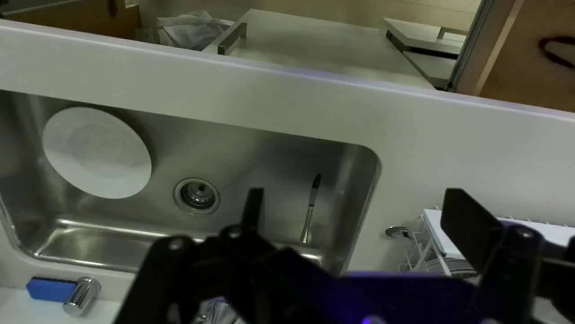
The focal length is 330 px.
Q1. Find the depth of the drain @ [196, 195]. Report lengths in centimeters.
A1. approx. 81 centimetres

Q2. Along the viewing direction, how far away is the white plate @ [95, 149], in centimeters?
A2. approx. 73 centimetres

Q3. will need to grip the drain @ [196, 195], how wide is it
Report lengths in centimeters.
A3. approx. 11 centimetres

